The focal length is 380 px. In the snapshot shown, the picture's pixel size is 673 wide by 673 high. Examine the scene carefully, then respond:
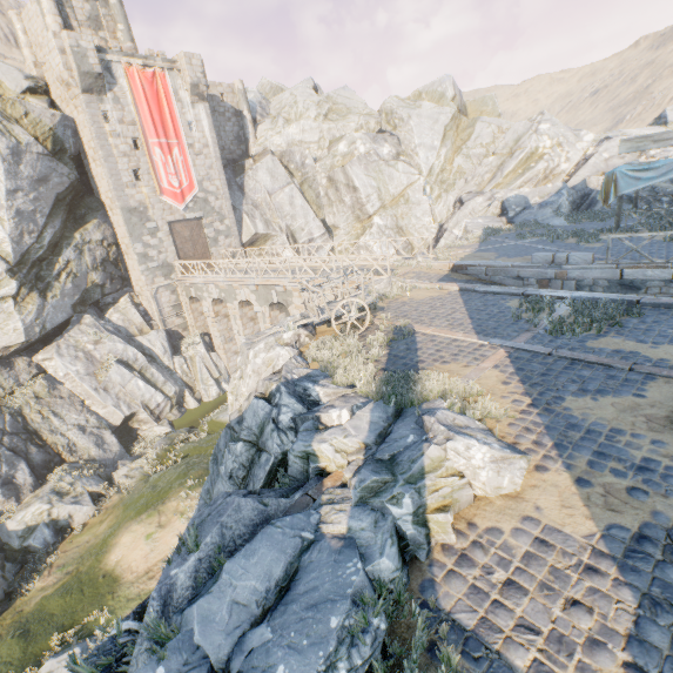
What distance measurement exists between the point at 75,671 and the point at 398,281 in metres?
14.6

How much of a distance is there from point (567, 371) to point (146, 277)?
2632 centimetres

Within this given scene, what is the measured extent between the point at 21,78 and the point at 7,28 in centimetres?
7111

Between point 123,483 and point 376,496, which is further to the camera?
point 123,483

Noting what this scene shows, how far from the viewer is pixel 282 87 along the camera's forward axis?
40535mm

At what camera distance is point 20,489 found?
17198 millimetres

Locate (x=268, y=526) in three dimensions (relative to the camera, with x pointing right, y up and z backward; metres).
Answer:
(-0.88, -2.45, -4.73)

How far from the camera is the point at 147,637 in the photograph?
137 inches

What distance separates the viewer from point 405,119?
35.5m

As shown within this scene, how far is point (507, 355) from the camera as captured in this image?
8.86 metres

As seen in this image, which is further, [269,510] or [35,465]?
[35,465]

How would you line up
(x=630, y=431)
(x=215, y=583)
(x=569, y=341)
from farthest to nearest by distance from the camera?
(x=569, y=341) → (x=630, y=431) → (x=215, y=583)

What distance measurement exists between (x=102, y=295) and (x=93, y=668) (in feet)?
84.8

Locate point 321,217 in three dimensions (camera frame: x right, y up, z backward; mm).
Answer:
(-1538, 11298, -36197)

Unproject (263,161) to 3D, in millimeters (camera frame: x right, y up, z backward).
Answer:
(-6704, 15901, -34421)

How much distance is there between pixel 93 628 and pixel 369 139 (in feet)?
125

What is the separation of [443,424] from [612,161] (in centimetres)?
3238

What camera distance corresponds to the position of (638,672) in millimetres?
3161

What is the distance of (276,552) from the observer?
14.4ft

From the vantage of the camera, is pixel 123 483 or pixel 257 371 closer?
pixel 257 371

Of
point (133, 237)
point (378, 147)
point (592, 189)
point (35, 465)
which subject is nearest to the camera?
point (35, 465)

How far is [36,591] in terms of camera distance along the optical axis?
14.1 meters

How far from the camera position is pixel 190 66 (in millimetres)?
26818
